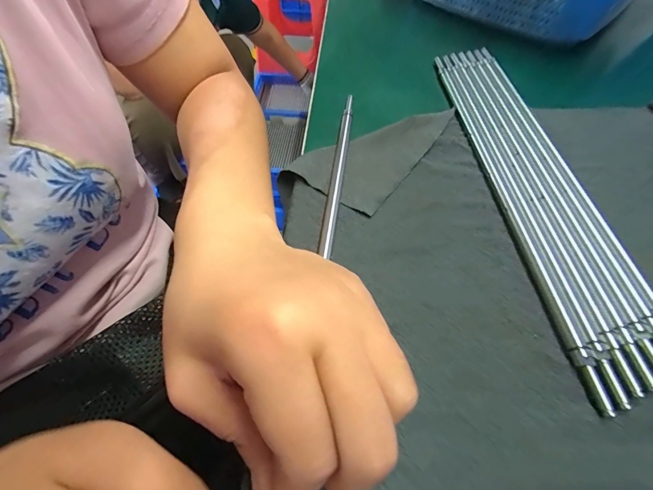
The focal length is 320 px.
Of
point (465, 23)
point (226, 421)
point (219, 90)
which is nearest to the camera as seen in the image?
point (226, 421)

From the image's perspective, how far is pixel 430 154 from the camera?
22.1 centimetres

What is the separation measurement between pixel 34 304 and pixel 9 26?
153mm

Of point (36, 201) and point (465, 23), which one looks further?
point (465, 23)

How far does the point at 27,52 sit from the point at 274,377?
18.8 cm

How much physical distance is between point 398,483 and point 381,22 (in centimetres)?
55.1

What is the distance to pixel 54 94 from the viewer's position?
161 mm

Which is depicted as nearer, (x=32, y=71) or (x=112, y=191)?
(x=32, y=71)

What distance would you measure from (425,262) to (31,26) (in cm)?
22.3

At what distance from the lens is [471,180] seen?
0.687 feet

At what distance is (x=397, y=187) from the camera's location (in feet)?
0.666

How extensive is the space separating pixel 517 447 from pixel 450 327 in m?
0.052

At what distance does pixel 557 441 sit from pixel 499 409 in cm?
2.3

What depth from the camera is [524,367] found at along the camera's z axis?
0.475ft

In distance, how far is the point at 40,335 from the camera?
200 mm

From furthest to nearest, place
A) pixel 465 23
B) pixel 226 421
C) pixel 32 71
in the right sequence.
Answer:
pixel 465 23, pixel 32 71, pixel 226 421

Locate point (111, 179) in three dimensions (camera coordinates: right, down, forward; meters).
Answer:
(-0.135, -0.041, 0.200)

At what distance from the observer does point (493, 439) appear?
5.07 inches

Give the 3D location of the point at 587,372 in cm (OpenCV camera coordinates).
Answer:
(11.3, 5.5, 13.8)

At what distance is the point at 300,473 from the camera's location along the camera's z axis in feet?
0.284

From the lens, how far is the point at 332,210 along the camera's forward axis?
0.184 metres

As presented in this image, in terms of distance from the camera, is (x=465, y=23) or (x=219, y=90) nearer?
(x=219, y=90)

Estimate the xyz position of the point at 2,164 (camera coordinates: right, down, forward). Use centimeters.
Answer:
(-15.3, -3.8, 15.1)
